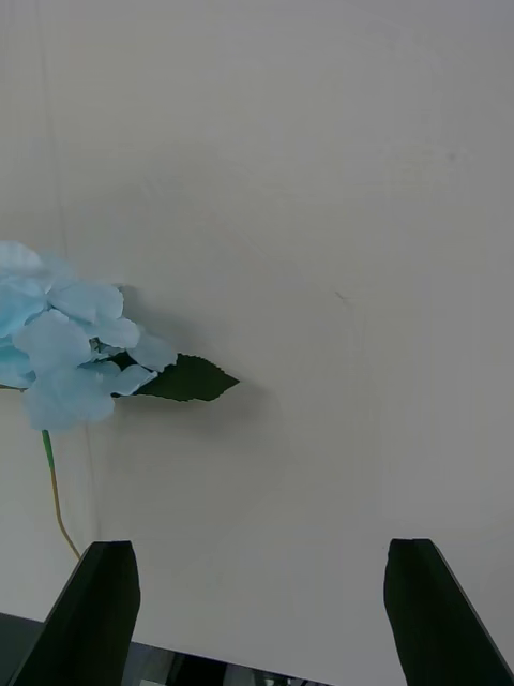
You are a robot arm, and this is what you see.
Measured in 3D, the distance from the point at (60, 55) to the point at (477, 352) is 35 centimetres.
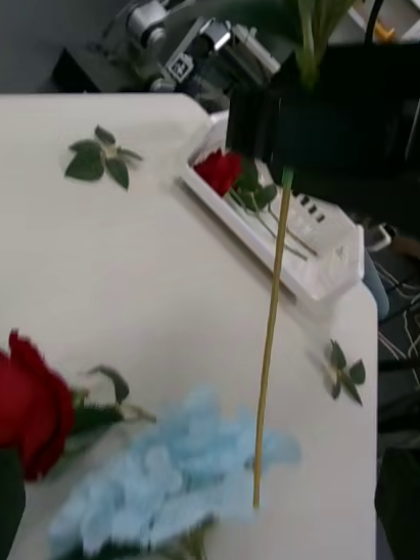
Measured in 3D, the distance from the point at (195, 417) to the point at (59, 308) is 19 centimetres.
